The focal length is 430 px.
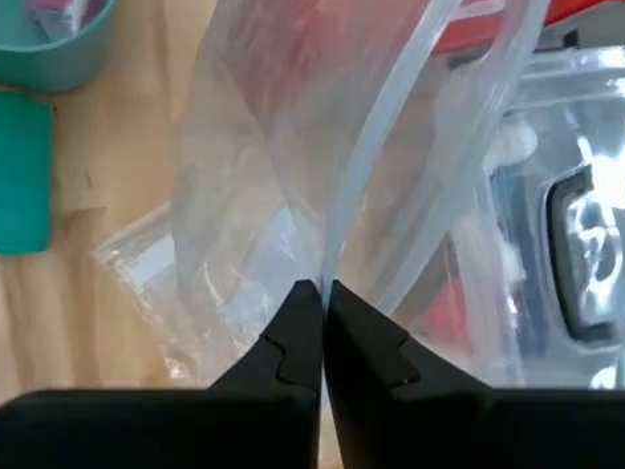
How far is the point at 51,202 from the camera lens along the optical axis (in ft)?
0.932

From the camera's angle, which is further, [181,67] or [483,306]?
[181,67]

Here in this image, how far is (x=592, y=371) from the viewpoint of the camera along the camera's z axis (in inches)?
11.06

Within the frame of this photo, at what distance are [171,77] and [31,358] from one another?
0.765ft

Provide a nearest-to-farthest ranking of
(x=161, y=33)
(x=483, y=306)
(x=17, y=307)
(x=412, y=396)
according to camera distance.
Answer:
(x=412, y=396) → (x=483, y=306) → (x=17, y=307) → (x=161, y=33)

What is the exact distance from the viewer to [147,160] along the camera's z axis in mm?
322

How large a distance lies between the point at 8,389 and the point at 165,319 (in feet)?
0.388

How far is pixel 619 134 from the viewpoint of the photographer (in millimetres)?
289

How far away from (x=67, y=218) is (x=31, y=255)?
0.116 feet

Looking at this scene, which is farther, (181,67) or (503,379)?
(181,67)

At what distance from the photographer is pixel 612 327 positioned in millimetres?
286

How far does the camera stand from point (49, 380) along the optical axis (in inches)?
11.47

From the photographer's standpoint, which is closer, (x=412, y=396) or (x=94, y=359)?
(x=412, y=396)

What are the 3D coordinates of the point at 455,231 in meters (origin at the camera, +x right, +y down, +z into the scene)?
(0.081, -0.002, 0.250)

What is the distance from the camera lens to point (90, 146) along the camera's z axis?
0.303 metres

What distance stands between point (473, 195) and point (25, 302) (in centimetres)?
30.0

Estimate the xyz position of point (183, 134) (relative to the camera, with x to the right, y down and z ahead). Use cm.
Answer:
(-10.0, -7.7, 32.5)

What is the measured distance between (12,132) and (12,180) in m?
0.031

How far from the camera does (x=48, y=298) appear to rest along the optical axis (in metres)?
0.290

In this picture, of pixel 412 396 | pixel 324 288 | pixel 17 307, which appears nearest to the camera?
pixel 412 396

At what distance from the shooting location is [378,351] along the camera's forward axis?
0.228ft

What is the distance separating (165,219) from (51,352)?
4.92 inches

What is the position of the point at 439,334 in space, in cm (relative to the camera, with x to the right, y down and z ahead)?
(10.0, 7.9, 34.9)
